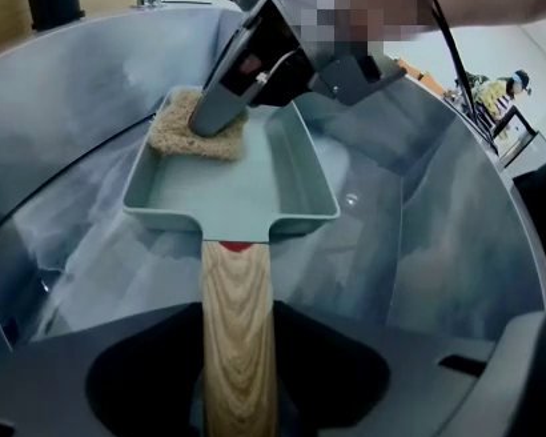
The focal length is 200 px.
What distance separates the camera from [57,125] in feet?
0.36

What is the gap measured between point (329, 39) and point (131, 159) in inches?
8.29

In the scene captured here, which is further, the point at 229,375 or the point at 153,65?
the point at 153,65

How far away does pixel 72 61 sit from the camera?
0.291 ft

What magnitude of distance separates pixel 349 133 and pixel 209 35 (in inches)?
9.68

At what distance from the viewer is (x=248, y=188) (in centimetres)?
19.2

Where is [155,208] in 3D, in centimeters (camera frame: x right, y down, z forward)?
(-10.0, -0.8, 15.2)

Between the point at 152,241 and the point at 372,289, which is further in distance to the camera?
the point at 372,289

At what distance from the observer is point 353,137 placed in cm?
27.0

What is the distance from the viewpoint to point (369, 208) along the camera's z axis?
0.728 feet

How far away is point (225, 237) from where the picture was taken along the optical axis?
4.73 inches

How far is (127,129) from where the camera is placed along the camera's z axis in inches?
7.75

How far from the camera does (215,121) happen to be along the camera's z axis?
0.15m

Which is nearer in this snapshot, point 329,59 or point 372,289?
point 329,59

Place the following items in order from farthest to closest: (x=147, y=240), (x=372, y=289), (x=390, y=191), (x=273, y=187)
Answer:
1. (x=390, y=191)
2. (x=273, y=187)
3. (x=372, y=289)
4. (x=147, y=240)

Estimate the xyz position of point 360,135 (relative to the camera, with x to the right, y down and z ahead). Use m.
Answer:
(0.123, -0.112, 0.262)

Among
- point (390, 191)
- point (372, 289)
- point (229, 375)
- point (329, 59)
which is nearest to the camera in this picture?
point (229, 375)

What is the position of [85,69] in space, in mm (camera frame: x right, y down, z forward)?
(-163, -136, 105)

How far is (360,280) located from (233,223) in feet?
0.40

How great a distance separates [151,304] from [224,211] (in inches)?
3.75

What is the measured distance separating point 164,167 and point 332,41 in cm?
17.8

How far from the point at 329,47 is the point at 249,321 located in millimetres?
161

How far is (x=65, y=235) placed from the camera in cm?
11.5
